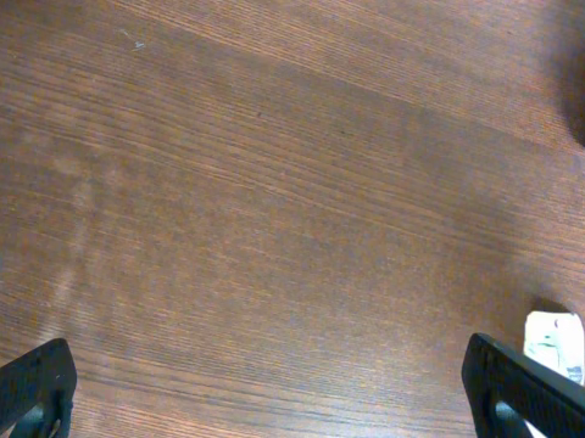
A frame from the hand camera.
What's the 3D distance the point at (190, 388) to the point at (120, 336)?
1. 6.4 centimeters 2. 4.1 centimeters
1
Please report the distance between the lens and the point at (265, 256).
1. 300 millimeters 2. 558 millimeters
1
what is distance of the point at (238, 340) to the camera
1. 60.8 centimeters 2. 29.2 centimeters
2
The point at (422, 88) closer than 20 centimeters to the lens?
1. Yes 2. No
2
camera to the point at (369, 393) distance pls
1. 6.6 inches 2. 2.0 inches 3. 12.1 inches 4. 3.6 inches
3
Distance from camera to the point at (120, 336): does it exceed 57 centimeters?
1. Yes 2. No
2
